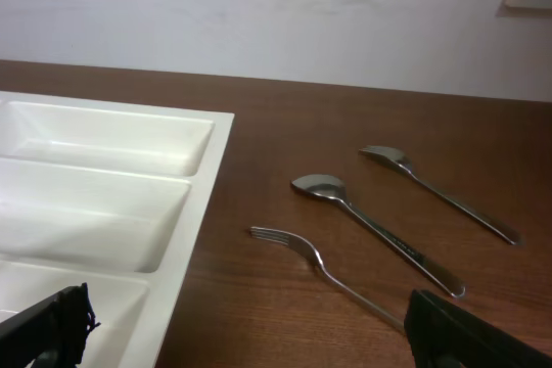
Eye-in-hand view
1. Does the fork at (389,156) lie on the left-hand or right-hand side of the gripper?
right
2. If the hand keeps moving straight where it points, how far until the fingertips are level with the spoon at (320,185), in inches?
about 9.9 inches
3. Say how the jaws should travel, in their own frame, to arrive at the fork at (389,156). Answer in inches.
right by 6.8 inches, down by 2.6 inches, forward by 12.0 inches
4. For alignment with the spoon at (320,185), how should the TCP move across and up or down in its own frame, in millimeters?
right by 78 millimeters, down by 79 millimeters
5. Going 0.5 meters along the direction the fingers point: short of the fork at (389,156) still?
no
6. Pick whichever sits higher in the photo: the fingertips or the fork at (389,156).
the fork at (389,156)
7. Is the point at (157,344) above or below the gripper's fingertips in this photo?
below
